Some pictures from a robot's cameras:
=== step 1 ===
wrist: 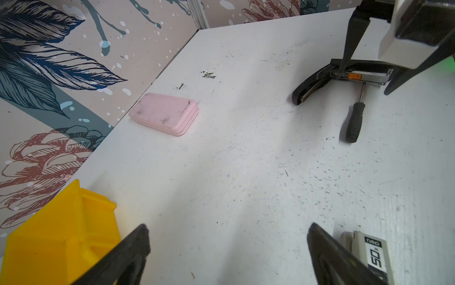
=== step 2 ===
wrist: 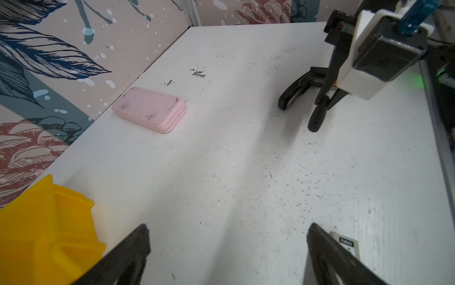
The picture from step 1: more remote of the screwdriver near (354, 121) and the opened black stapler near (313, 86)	opened black stapler
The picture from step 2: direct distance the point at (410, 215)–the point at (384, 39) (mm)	209
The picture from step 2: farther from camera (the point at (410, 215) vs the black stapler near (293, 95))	black stapler near (293, 95)
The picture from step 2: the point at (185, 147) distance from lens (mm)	330
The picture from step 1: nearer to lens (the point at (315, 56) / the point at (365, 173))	point at (365, 173)
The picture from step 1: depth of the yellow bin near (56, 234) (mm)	288
